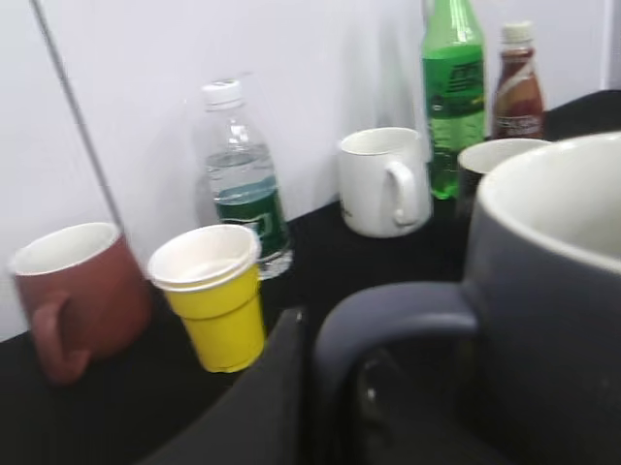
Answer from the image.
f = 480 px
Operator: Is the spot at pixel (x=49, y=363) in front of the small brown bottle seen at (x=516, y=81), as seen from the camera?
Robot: yes
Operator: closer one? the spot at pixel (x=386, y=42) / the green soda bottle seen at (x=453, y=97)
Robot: green soda bottle seen at (x=453, y=97)
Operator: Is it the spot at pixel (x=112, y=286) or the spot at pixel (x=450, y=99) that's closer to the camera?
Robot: spot at pixel (x=112, y=286)
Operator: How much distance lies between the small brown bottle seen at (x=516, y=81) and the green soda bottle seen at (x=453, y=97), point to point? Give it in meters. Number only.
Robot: 0.107
